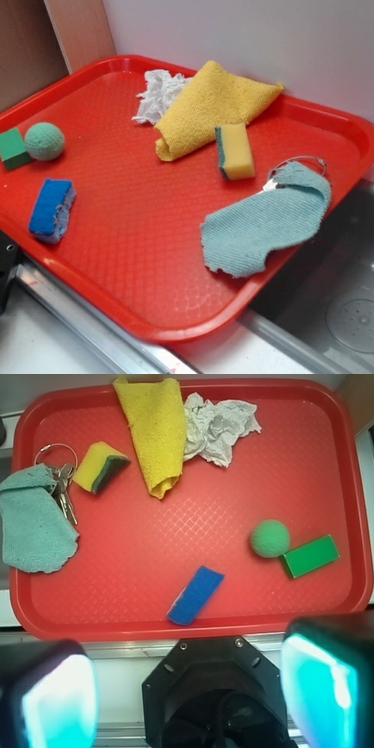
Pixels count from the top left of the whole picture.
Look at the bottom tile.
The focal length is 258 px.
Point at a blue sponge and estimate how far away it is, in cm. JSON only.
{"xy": [196, 595], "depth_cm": 28.4}
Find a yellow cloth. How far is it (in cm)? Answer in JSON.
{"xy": [154, 427], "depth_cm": 30.2}
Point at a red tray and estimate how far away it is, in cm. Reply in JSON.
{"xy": [149, 600], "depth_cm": 30.1}
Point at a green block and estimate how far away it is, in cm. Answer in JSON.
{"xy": [309, 556], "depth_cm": 29.4}
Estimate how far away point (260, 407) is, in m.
0.325
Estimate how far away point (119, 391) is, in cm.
30.6
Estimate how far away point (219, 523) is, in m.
0.311
